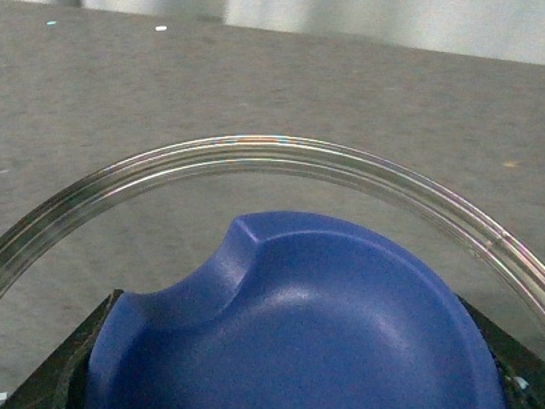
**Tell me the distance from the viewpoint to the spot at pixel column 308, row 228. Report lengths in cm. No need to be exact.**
Its depth is about 8 centimetres.

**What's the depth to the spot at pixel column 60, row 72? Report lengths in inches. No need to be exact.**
16 inches from the camera.

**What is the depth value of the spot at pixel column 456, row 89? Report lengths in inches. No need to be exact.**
Roughly 17 inches.

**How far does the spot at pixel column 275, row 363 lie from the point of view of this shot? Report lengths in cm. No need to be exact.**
It's 8 centimetres away.

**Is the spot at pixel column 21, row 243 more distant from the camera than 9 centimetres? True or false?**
True.

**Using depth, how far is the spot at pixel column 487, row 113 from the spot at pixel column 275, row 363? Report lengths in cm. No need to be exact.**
Straight line: 37 centimetres.

